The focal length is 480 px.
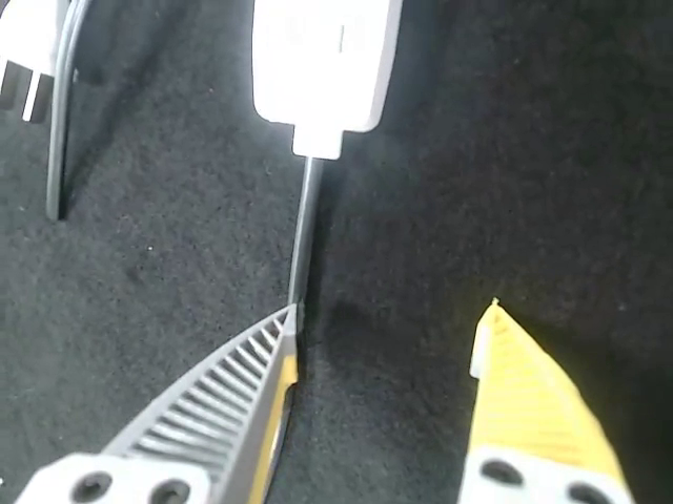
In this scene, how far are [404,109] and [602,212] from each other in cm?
5.1

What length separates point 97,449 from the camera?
158mm

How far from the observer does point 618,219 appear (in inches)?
4.27

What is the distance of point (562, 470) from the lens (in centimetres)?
7.2

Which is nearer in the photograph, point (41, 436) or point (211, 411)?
point (211, 411)

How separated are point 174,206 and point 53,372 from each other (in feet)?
0.241

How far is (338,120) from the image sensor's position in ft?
0.360

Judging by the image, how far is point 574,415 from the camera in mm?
85

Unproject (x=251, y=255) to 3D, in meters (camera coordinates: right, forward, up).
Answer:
(-0.020, 0.134, -0.003)

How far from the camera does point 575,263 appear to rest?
0.112 meters

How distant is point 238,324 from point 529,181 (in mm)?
86

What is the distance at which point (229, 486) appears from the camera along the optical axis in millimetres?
75

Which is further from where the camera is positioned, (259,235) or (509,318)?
(259,235)

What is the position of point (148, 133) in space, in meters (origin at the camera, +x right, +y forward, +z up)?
(-0.051, 0.139, 0.033)

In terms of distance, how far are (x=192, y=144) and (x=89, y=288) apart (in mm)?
58

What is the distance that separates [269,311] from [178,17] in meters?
0.085

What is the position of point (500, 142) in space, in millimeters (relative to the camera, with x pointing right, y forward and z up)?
(41, 113, 25)

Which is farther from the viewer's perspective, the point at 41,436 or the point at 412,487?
the point at 41,436

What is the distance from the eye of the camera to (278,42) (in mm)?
107

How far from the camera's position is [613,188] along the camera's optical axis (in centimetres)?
10.8

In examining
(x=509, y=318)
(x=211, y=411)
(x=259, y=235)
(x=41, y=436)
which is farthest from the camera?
(x=41, y=436)

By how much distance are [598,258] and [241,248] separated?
0.295 ft

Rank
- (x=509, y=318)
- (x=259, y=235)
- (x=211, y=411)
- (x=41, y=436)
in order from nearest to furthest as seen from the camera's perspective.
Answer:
1. (x=211, y=411)
2. (x=509, y=318)
3. (x=259, y=235)
4. (x=41, y=436)
